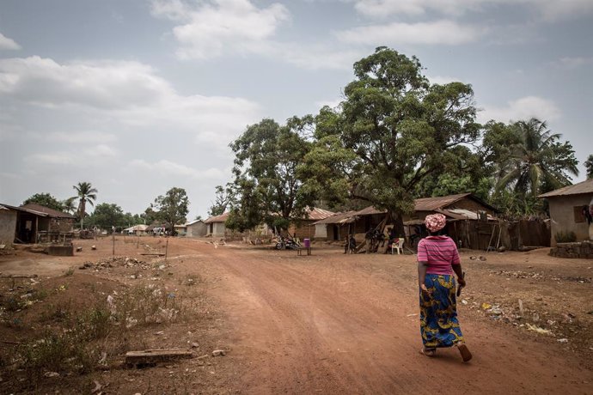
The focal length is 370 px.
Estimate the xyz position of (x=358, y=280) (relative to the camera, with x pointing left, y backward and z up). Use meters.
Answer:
(-1.94, -11.51, -2.58)

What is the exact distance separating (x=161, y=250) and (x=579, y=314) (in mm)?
23962

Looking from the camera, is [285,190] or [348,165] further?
[285,190]

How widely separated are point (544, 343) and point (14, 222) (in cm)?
2952

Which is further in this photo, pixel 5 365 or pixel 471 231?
pixel 471 231

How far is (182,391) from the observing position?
384cm

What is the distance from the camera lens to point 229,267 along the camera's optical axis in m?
15.2

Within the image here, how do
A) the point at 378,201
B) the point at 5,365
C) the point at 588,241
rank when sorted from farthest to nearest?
the point at 378,201
the point at 588,241
the point at 5,365

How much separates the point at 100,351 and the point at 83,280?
16.8 feet

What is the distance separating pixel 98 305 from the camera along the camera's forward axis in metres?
7.46

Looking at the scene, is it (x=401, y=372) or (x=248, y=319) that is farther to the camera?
(x=248, y=319)

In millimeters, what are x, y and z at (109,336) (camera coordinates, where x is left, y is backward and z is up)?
(2885, -5699, -2142)

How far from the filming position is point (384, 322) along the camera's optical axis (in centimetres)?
665

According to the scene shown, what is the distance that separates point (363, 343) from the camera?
5.41 m

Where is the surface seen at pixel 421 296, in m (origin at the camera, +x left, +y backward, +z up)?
(-1.63, -4.80, -1.29)

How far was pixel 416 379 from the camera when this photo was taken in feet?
13.3

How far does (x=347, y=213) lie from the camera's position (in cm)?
3938

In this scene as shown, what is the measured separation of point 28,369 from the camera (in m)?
4.24

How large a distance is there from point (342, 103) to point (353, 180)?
489cm

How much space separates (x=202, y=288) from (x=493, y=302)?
7.31 meters

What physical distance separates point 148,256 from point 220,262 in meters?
5.60

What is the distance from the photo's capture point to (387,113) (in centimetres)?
2169

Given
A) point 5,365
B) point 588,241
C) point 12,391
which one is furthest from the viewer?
point 588,241
